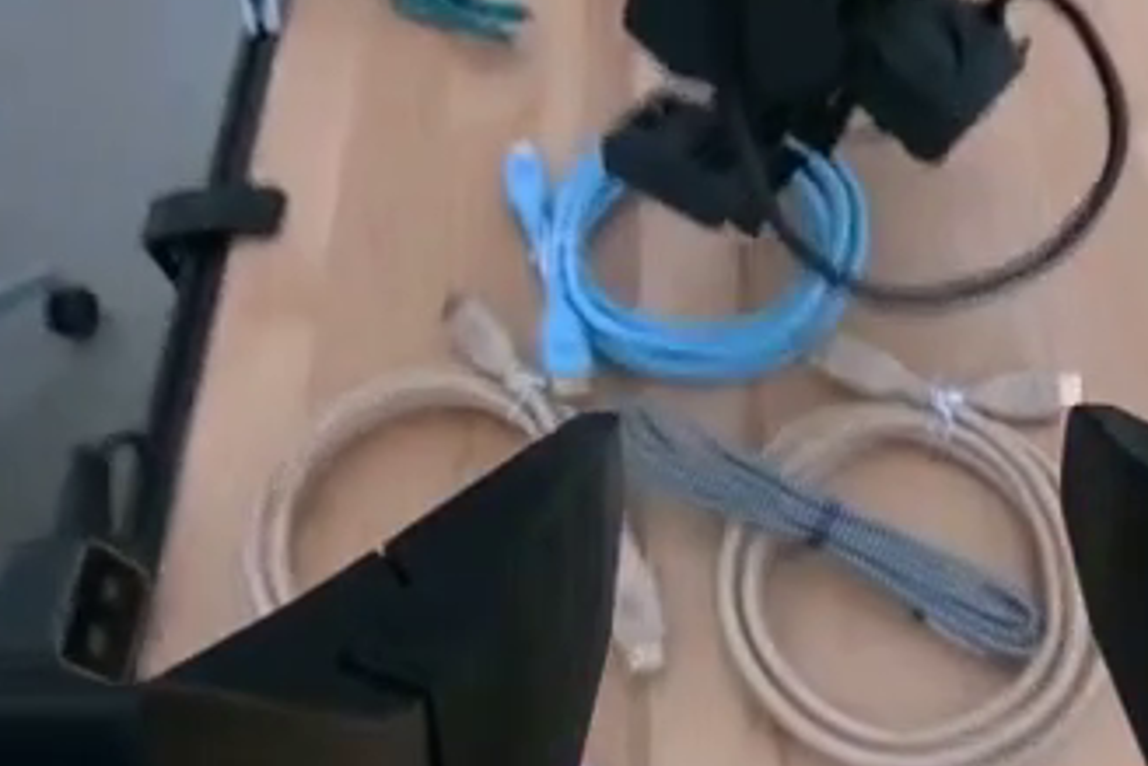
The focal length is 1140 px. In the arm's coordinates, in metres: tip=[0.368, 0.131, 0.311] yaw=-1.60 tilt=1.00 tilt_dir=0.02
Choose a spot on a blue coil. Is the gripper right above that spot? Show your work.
Blue coil: pixel (708, 295)
Going straight down, the gripper lands: below the image
Offset right in the image ≈ -0.044 m
Offset up in the image ≈ 0.231 m
Image right, in the arm's axes = (cos(yaw), sin(yaw)) = (cos(-1.60), sin(-1.60)) = (-0.029, -1.000)
Image up, in the arm's axes = (-sin(yaw), cos(yaw)) = (1.000, -0.029)
Move = offset right · image right + offset up · image up = -0.044 · (-0.029, -1.000) + 0.231 · (1.000, -0.029) = (0.232, 0.037) m
Goal = tip + move = (0.368, 0.131) + (0.232, 0.037) = (0.600, 0.168) m
Distance to move = √(0.232² + 0.037²) = 0.235 m
Lined up (within 0.02 m)? 0.235 ≥ 0.02, so no
